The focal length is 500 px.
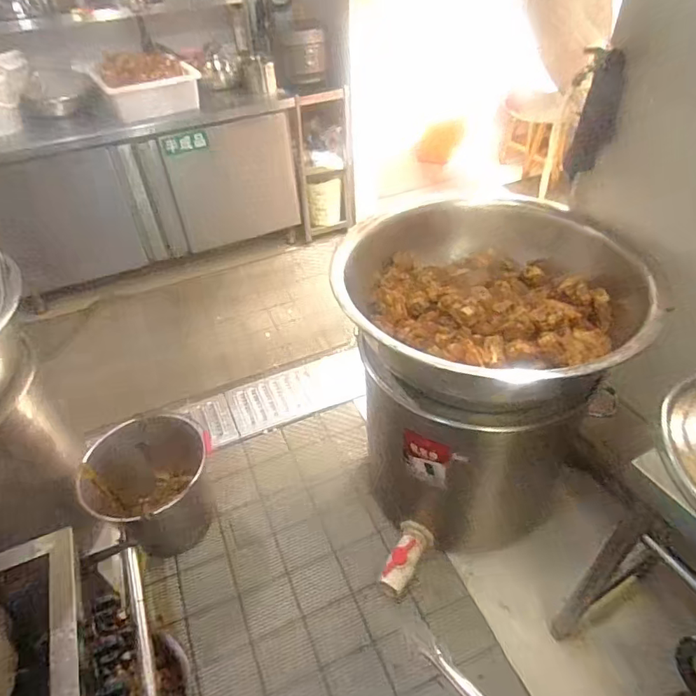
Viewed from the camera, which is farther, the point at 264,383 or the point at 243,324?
the point at 243,324

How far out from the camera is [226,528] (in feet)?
5.273

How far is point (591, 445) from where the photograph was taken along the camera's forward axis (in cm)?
161.3

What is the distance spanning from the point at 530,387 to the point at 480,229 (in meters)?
0.522

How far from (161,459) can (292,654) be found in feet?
2.379

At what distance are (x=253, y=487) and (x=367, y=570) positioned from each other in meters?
0.481

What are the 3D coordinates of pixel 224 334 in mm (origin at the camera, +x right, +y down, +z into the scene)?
(-577, -64, 2348)

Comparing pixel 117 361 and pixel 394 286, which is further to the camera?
pixel 117 361

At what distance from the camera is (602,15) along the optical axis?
4.197ft

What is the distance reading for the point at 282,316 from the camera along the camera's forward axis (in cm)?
249.2

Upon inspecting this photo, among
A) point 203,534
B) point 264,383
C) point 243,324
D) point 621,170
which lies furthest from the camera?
point 243,324

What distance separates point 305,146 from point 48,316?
1.565m

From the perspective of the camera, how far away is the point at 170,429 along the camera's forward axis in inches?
66.05

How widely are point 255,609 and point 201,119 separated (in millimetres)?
2074

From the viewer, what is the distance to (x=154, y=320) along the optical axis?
248.6cm

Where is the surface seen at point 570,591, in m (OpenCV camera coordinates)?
(0.601, 0.657, 1.357)

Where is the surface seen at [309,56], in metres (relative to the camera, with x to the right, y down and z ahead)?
(-0.188, -1.422, 2.457)

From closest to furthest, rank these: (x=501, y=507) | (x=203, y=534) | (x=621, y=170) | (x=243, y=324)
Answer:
(x=621, y=170) < (x=501, y=507) < (x=203, y=534) < (x=243, y=324)

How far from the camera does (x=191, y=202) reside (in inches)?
98.53

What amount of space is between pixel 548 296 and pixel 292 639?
1.152 metres

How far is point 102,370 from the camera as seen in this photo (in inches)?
97.30

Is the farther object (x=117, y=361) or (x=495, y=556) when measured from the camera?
(x=117, y=361)

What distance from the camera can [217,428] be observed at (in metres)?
1.957
